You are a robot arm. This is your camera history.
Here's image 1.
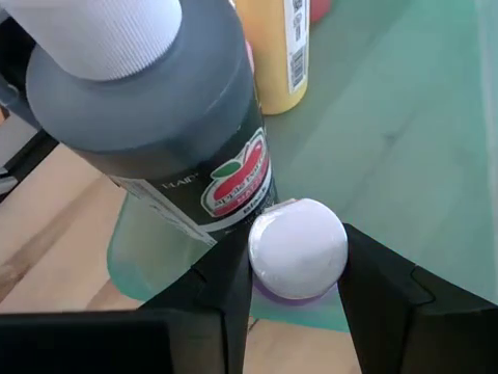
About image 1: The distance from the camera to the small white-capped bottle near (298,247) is 9.2 centimetres.
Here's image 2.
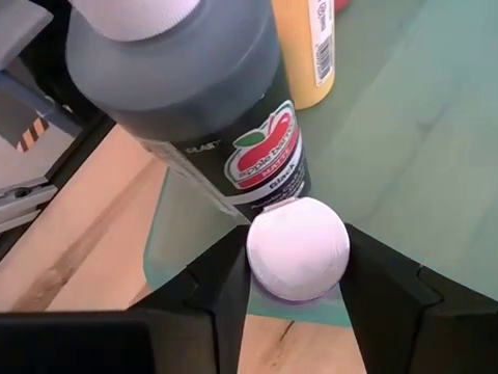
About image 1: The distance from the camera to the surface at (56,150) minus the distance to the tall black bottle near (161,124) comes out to 16.8 centimetres.
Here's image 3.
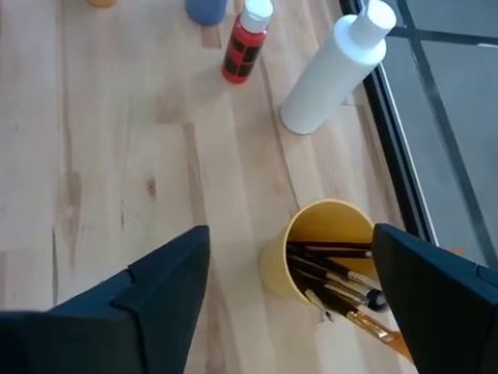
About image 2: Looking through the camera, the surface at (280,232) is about 9.1 centimetres away.
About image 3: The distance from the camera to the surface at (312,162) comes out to 38.0 centimetres.
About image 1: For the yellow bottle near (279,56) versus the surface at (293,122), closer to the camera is the yellow bottle near (279,56).
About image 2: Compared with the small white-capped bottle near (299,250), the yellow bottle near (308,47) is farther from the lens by 7.4 centimetres.
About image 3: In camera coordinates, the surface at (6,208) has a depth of 29.3 centimetres.
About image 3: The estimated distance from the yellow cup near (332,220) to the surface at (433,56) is 188.0 centimetres.
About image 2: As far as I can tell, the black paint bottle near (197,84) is 6.7 centimetres from the camera.
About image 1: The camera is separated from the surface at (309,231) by 9.3 centimetres.
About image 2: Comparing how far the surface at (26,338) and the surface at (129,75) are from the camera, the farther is the surface at (129,75).
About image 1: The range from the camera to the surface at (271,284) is 9.0 centimetres.
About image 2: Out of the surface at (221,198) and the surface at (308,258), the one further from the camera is the surface at (221,198).
